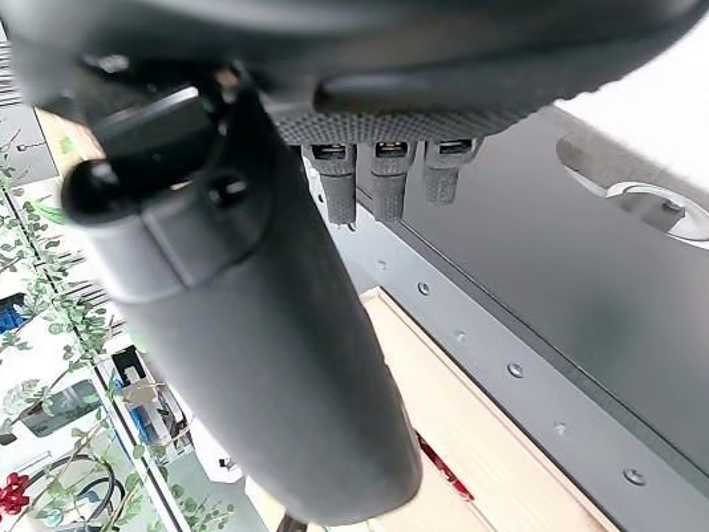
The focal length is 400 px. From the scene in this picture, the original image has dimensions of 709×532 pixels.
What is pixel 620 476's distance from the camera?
27.3cm

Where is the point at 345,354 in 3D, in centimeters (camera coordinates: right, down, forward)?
(-0.2, 1.6, 7.5)

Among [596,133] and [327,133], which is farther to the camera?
[596,133]

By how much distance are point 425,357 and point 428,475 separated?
0.310 feet

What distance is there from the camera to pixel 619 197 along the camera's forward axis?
0.46 metres

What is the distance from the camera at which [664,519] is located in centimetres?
25.8

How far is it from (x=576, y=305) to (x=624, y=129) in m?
0.33

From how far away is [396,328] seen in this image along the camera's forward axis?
37.1 centimetres

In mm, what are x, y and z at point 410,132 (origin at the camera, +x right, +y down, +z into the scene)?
(11, -27, 79)

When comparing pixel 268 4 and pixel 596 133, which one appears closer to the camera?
pixel 268 4

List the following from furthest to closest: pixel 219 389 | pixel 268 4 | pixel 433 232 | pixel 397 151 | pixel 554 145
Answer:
pixel 554 145 > pixel 433 232 > pixel 397 151 > pixel 219 389 > pixel 268 4

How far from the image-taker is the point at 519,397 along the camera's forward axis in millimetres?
314

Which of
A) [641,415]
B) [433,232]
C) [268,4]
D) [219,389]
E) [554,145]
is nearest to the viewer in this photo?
[268,4]

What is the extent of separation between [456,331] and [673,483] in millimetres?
162

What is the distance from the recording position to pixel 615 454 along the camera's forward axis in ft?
0.89

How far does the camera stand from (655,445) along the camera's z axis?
0.864 feet

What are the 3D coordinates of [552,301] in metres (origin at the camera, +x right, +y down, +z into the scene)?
(0.162, 0.029, 0.335)

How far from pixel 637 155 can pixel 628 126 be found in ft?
0.13

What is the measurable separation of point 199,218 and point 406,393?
0.31 meters

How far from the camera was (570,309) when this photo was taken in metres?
0.33

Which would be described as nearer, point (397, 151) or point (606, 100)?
point (397, 151)

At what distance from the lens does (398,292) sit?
37.1 centimetres

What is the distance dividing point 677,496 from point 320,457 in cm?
28.5
